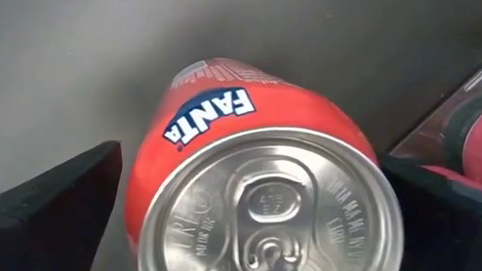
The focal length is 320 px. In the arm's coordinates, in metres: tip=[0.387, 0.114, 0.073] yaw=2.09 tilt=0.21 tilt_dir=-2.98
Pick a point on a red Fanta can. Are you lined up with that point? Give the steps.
Red Fanta can: at (263, 187)
Where the gripper would land: (231, 157)
Gap right in the image ≈ 0.000 m
Gap up in the image ≈ 0.008 m (measured parallel to the ground, though from here the point appears below the landing spot)
Image right, in the arm's axes = (cos(yaw), sin(yaw)) = (cos(2.09), sin(2.09)) = (-0.496, 0.868)
Image up, in the arm's axes = (-sin(yaw), cos(yaw)) = (-0.868, -0.496)
Move = gap right × image right + gap up × image up = 0.000 × (-0.496, 0.868) + 0.008 × (-0.868, -0.496) = (-0.007, -0.004) m
Goal = tip + move = (0.387, 0.114) + (-0.007, -0.004) = (0.380, 0.110) m
Distance to move = √((-0.007)² + (-0.004)²) = 0.008 m
Lined up (within 0.02 m)? 0.008 < 0.02, so yes
